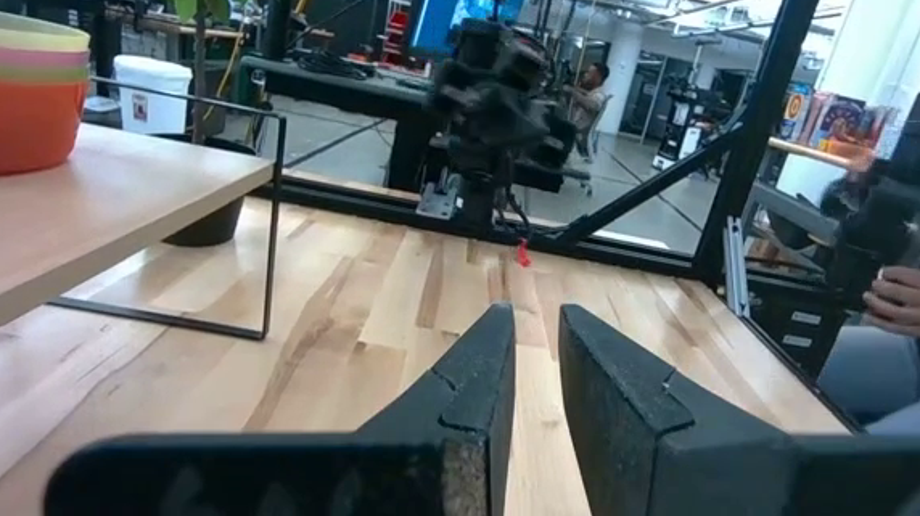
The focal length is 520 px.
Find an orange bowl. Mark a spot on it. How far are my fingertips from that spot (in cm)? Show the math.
Where the fingertips would meet: pixel (538, 325), depth ≈ 11.0 cm
Orange bowl: pixel (26, 111), depth ≈ 24.2 cm
Ahead = object depth − fingertip depth = 24.2 − 11.0 = 13.2 cm
Right of the fingertips ≈ -22.8 cm
Down from the fingertips ≈ -7.7 cm
Distance = √(ahead² + right² + down²) = √(13.2² + (-22.8)² + (-7.7)²) = 27.4 cm
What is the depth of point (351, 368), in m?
0.412
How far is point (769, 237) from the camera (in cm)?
325.2
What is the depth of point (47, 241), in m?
0.203
